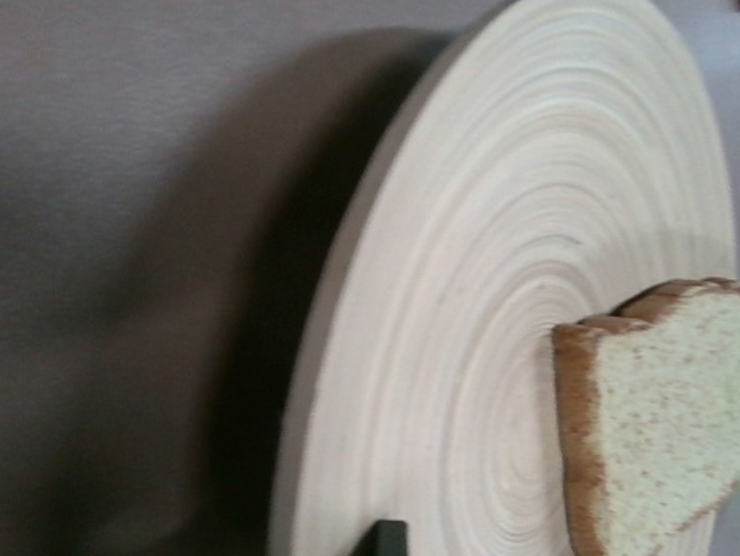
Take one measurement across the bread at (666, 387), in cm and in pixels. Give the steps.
Real span ≈ 11.3 cm
Endpoints: (657, 286), (679, 531)
Span in the image = √((679 − 657)² + (531 − 286)²) = 246 px
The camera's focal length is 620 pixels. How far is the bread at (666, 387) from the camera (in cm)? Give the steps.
Distance from the camera = focal length × real span / span in the image = 620 × 11.3 / 246 = 28.5 cm
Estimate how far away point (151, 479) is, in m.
0.135
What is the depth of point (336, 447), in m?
0.126
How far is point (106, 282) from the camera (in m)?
0.123
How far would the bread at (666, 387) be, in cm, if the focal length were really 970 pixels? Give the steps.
Distance from the camera = focal length × real span / span in the image = 970 × 11.3 / 246 = 44.6 cm
